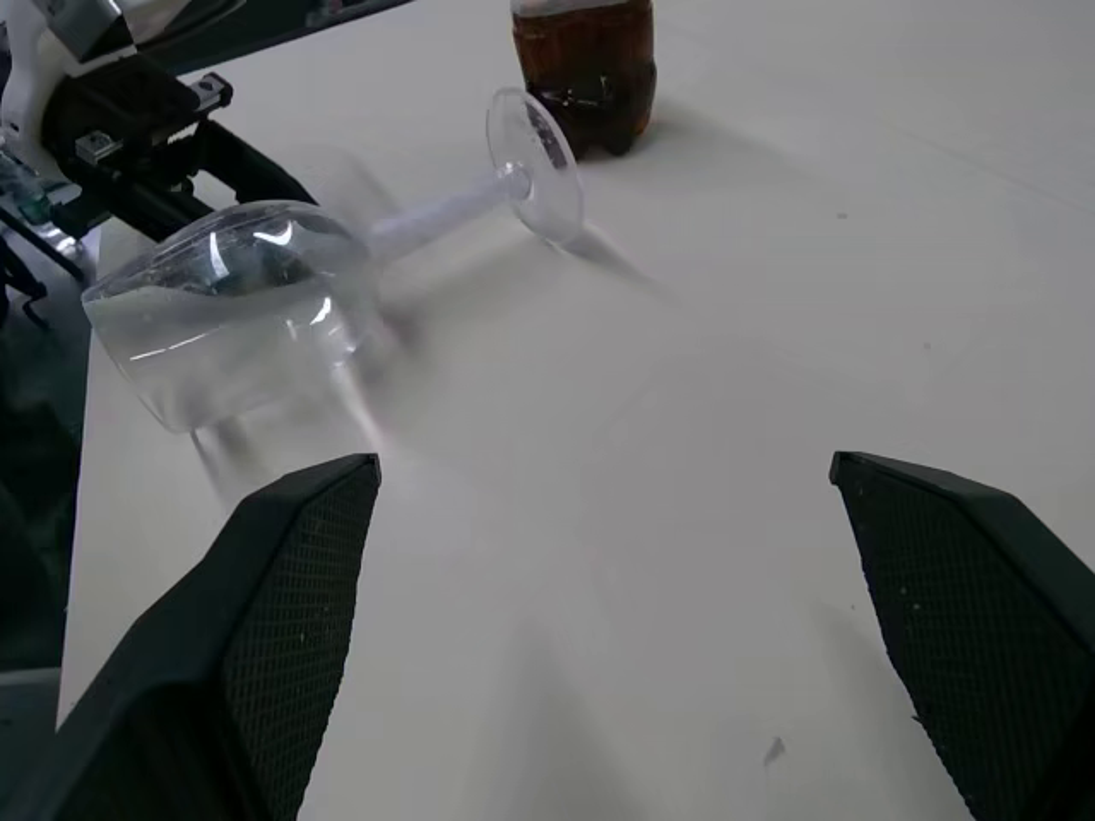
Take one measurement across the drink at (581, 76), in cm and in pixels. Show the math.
Physical span ≈ 6.2 cm
Edges: (525, 79), (655, 74)
Span in the image = √((655 − 525)² + (79 − 74)²) = 130 px
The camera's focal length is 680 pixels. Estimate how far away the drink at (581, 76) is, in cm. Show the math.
Distance = focal length × physical span / span in the image = 680 × 6.2 / 130 = 32.4 cm
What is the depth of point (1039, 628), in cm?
6.2
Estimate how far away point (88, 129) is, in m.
0.246
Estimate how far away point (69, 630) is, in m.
0.207
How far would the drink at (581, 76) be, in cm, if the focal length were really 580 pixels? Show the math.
Distance = focal length × physical span / span in the image = 580 × 6.2 / 130 = 27.7 cm
